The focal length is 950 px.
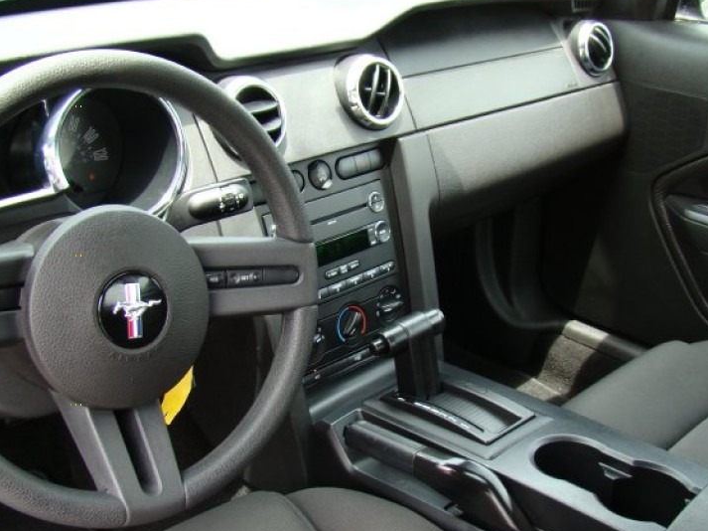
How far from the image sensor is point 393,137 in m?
1.64

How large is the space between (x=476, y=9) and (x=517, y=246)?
67 cm

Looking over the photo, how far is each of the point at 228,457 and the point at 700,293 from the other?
4.49 feet

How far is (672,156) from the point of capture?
6.78 feet

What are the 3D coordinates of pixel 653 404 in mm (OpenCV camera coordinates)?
(501, 231, 1563)

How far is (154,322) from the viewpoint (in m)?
1.00

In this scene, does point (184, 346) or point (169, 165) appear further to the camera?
point (169, 165)

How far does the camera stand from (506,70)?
192 centimetres

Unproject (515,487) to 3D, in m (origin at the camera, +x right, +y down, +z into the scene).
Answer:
(0.22, 0.30, 1.27)

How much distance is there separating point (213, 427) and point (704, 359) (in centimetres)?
93

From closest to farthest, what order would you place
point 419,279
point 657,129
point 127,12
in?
1. point 127,12
2. point 419,279
3. point 657,129

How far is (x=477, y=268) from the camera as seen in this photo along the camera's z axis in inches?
92.6

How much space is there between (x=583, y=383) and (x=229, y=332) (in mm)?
1093

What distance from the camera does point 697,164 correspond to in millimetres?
2017

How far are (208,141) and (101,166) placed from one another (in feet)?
0.50

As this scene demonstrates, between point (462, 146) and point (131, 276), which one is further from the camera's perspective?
point (462, 146)

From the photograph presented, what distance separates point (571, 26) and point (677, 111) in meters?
0.31

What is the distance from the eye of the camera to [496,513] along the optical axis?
4.09ft

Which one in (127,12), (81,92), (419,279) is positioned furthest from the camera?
(419,279)

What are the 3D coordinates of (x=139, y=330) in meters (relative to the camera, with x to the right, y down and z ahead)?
(-0.22, 0.07, 0.98)

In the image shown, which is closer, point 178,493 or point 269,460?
point 178,493

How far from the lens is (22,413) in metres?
1.08

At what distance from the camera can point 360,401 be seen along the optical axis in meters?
1.60
